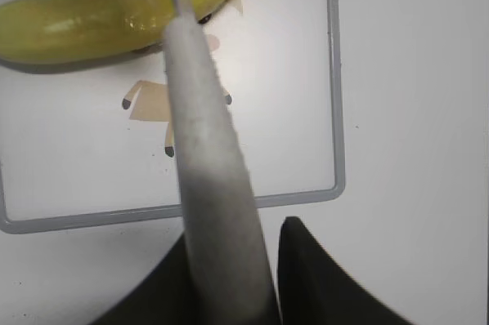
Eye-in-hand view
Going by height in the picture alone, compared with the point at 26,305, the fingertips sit higher.
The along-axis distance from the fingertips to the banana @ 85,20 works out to 5.0 inches.
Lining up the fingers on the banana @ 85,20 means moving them 3.2 inches to the left and 2.2 inches up.
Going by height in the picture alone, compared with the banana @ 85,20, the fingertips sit lower.
